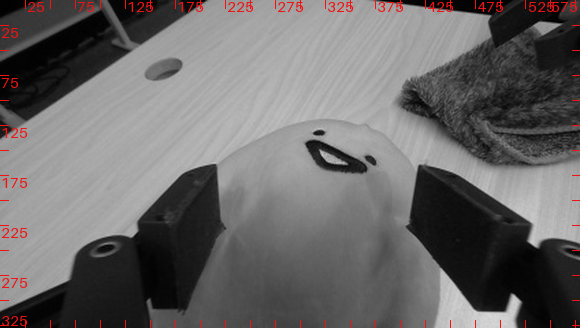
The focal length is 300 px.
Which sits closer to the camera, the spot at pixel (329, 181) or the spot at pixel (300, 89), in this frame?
The spot at pixel (329, 181).

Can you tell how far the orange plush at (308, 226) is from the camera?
Approximately 0.084 metres.

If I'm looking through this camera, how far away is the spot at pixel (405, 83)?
Approximately 0.269 metres.

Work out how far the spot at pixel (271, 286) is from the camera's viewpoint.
Approximately 0.082 metres.

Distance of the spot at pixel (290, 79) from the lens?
Approximately 0.331 metres.

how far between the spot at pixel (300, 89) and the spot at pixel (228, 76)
Approximately 0.093 metres.

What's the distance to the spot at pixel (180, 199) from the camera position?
Approximately 0.074 metres.

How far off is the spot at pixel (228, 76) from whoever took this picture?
Approximately 0.350 metres.

